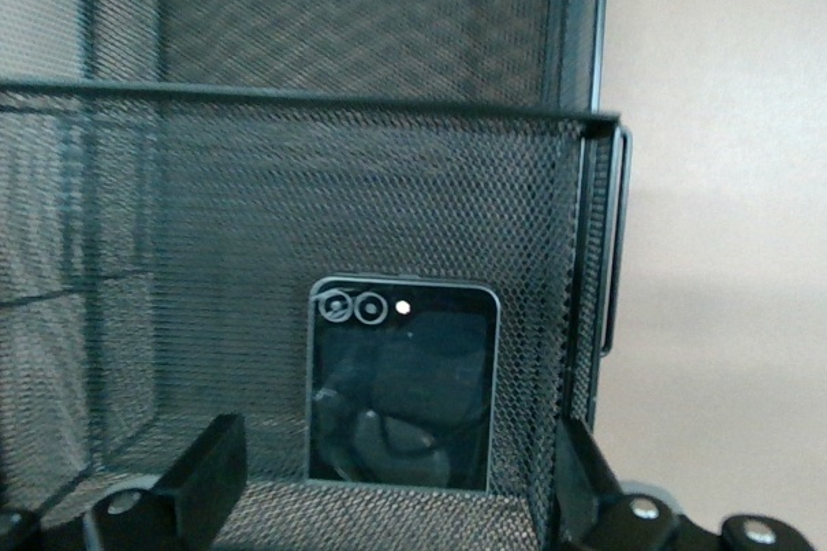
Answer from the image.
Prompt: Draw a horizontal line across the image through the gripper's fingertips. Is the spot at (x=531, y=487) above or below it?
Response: below

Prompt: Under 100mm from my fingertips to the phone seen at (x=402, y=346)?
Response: yes

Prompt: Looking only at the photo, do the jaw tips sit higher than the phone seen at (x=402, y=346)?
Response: no

